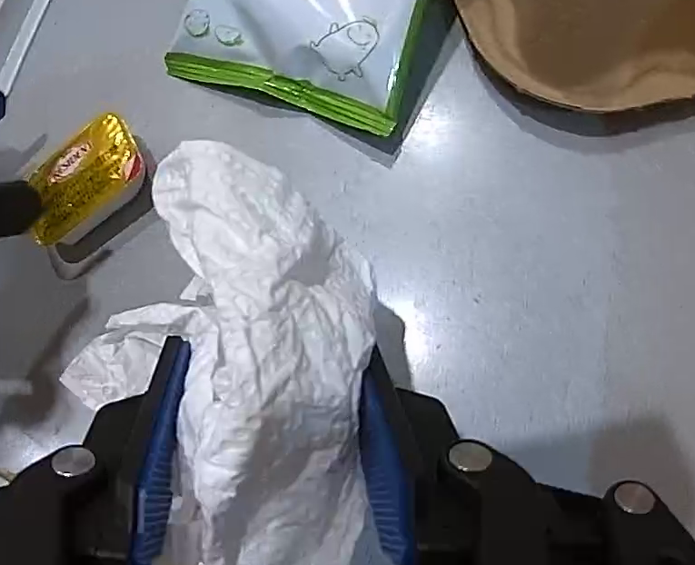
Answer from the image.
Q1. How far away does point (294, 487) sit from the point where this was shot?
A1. About 100 mm.

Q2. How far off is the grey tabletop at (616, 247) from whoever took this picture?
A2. About 146 mm.

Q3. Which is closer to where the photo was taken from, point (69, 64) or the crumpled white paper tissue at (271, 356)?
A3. The crumpled white paper tissue at (271, 356).

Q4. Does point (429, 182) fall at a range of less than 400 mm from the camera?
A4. Yes.

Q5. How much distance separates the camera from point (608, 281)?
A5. About 145 mm.

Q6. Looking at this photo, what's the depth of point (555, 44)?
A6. About 143 mm.

